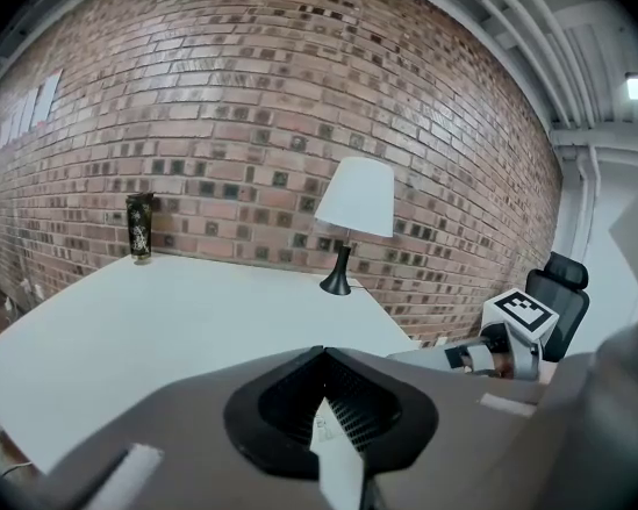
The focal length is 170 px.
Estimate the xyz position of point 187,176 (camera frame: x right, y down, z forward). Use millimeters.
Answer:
(-410, -251, 453)

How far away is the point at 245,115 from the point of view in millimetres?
439

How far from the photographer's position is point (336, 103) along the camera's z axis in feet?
1.559

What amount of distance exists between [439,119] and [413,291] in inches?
30.44

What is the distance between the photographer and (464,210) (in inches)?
26.89

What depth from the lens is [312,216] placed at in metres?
0.566

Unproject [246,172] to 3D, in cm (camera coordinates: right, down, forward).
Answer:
(-21.9, -25.3, 49.0)

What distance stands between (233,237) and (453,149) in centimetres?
95.9

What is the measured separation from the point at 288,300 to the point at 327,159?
0.441m

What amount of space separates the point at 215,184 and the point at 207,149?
4.53 inches

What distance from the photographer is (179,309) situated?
279 millimetres

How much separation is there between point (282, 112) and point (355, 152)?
26.3 cm

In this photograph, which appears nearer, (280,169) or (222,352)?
(222,352)

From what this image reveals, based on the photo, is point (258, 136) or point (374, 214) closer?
point (374, 214)

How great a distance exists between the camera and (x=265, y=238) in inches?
21.90

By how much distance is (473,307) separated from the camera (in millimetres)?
914

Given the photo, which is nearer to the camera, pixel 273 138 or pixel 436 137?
pixel 273 138

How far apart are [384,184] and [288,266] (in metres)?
0.392

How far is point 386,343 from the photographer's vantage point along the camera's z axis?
32.0cm

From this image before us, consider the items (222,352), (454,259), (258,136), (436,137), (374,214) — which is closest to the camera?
(222,352)

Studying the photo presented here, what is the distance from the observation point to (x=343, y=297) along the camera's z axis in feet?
1.593

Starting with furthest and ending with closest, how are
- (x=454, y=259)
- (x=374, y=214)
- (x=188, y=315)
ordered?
(x=454, y=259)
(x=374, y=214)
(x=188, y=315)

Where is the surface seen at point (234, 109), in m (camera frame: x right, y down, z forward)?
(-0.261, -0.451, 0.426)
